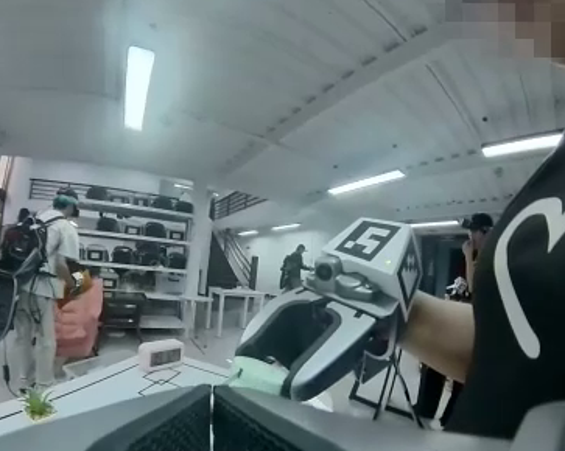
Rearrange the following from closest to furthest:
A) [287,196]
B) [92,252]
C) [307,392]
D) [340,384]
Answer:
[307,392]
[340,384]
[92,252]
[287,196]

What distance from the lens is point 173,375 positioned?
0.511 m

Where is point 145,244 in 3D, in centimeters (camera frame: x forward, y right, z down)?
(310.2, -201.4, 23.6)

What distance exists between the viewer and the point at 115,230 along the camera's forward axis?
2.799 metres

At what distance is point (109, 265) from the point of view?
2.580 m

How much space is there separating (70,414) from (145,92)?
2.269m

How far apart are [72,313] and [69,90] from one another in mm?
2408

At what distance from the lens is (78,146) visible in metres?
2.778

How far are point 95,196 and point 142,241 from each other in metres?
0.973

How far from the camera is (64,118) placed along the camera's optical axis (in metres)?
2.138

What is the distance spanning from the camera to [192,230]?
11.983 feet

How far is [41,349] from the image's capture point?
89.1cm

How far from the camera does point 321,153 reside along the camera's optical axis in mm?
3550

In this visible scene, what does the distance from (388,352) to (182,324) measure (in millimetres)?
3664

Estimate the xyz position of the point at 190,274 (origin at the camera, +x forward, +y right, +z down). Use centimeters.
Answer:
(347.9, -143.6, 76.1)

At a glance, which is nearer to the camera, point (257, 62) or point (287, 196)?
point (257, 62)

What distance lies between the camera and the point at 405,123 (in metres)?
2.750

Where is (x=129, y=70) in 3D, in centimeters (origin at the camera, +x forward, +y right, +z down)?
(143.9, -104.2, -125.4)

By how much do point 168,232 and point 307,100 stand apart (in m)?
2.571

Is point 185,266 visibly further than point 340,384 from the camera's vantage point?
Yes

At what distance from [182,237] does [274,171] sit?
6.293ft

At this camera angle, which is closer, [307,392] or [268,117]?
[307,392]

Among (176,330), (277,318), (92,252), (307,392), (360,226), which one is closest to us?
(307,392)
